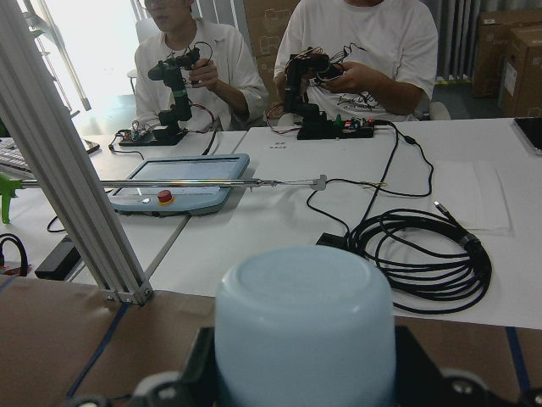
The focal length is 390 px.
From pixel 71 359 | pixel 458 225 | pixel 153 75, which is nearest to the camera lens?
pixel 71 359

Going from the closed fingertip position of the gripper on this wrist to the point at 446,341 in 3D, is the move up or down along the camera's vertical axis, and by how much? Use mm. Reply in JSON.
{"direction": "down", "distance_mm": 93}

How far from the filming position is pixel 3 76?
366 millimetres

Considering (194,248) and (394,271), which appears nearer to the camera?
(394,271)

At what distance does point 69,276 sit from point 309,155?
0.584 meters

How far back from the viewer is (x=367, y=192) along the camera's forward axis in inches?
31.64

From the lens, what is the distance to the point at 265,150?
102.7cm

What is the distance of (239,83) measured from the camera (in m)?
1.466

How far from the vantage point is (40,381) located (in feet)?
1.541

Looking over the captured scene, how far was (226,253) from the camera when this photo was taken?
723mm

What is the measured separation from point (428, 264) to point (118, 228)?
46.0 cm

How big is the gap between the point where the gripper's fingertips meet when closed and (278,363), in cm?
5.8

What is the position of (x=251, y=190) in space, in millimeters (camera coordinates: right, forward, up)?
(-48, 880, 29)

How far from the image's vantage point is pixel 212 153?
106.3 cm

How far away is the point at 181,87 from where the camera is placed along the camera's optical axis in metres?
1.103

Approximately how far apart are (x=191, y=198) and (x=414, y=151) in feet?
1.681

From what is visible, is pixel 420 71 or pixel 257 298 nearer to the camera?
pixel 257 298

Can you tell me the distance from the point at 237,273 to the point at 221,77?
141.9cm

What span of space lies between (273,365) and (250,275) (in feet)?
0.099

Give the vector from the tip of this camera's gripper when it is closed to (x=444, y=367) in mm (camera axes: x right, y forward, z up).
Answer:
(166, 247, -112)

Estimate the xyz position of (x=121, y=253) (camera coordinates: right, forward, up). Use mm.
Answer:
(-190, 494, -63)

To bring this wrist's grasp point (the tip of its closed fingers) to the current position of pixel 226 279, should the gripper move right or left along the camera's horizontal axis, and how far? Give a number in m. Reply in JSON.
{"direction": "left", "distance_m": 0.027}

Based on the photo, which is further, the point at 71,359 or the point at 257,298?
the point at 71,359

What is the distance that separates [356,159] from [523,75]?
1818 mm

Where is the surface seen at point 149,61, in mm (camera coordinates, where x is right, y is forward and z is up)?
(-452, 1445, 521)

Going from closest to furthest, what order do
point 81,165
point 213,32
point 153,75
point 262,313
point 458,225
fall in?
point 262,313, point 81,165, point 458,225, point 153,75, point 213,32

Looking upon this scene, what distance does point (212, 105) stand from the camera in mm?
1456
